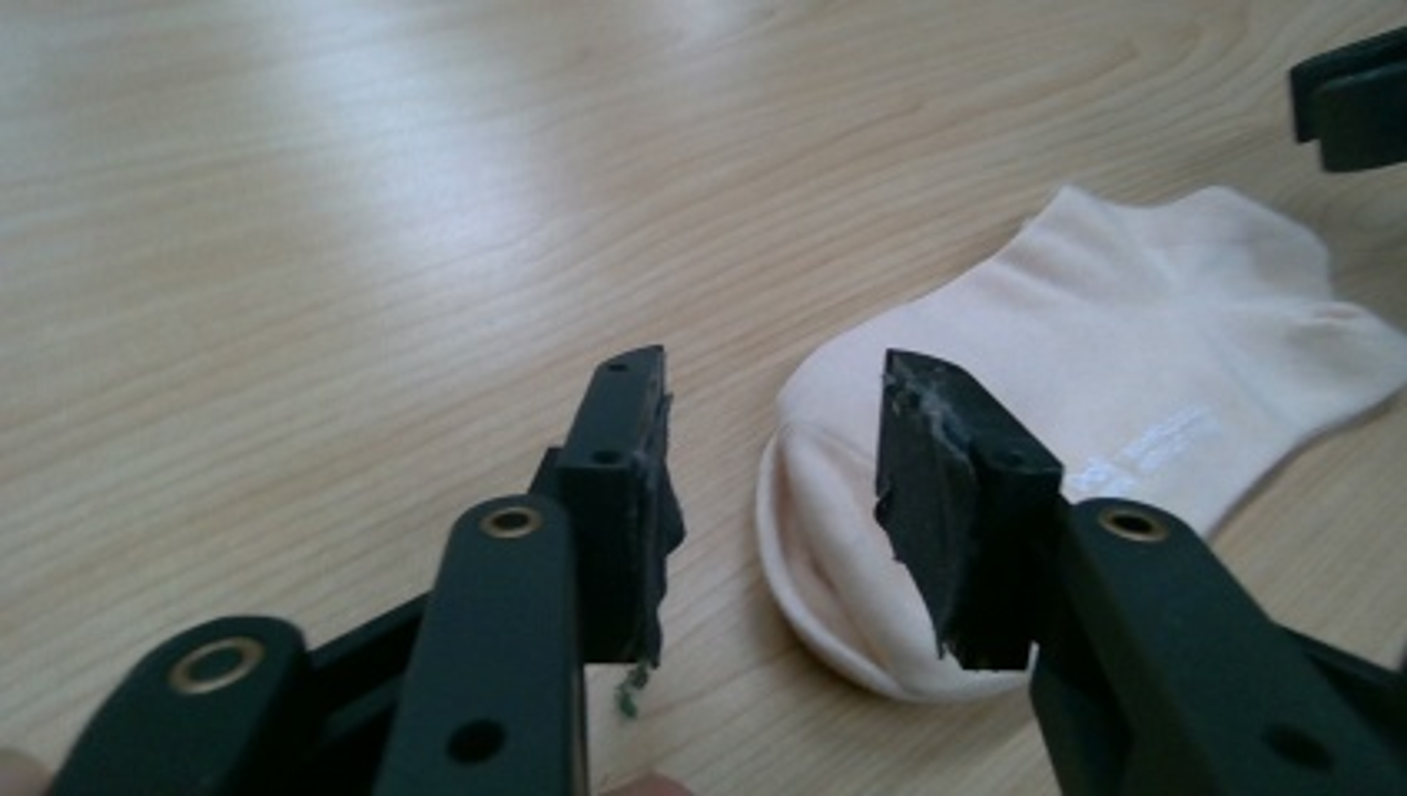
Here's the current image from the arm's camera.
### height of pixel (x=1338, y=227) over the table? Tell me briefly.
Its height is 0.0 centimeters.

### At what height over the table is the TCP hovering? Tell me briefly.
The drop is 4.0 centimeters.

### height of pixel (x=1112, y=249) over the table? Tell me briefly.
It's 1.7 centimeters up.

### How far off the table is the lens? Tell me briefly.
It's 13.1 centimeters up.

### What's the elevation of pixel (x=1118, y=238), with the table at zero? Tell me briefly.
It's 1.8 centimeters up.

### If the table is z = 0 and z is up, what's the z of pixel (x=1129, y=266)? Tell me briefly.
It's 1.5 centimeters up.

